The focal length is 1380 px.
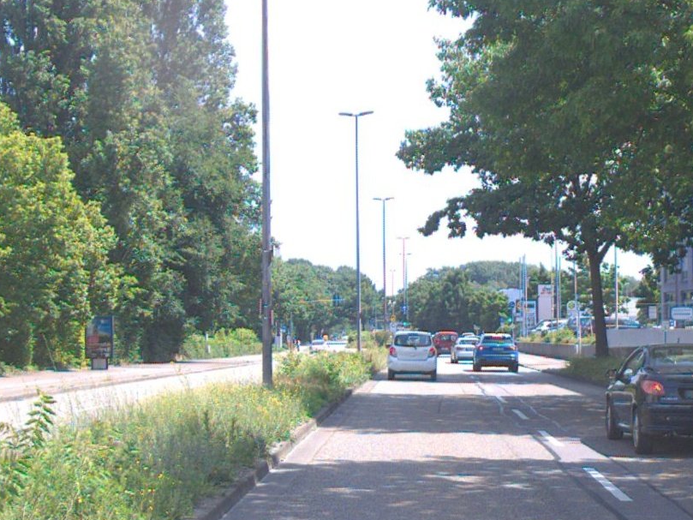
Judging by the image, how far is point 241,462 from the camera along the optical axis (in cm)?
1394

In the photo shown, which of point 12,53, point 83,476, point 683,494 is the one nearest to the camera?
point 83,476

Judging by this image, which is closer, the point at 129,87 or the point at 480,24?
the point at 480,24

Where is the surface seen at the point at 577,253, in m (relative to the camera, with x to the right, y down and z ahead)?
(8.20, -0.24, 48.75)

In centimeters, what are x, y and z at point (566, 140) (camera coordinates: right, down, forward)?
(400, -207, 2507)

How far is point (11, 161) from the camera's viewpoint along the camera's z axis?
4942 centimetres

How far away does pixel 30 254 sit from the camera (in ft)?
169

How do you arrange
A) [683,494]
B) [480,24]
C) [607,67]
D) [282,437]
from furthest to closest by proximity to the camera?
[480,24]
[607,67]
[282,437]
[683,494]

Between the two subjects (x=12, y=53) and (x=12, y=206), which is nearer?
(x=12, y=206)

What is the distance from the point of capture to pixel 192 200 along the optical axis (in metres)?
80.5

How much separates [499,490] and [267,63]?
11.6 meters

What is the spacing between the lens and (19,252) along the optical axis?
169 feet

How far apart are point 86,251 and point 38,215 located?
9551 mm

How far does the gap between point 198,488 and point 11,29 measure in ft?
224

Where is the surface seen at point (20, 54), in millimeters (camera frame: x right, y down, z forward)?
(-17858, -10706, 77341)

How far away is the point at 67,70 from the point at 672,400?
6580 cm

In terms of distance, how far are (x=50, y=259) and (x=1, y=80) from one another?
2666cm

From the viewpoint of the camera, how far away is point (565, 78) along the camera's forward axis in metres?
24.1

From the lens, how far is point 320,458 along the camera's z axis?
17.4 m

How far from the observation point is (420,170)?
160 ft

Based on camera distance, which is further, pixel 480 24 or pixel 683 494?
pixel 480 24

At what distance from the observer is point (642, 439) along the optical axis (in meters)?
17.2

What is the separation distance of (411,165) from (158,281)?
2666cm
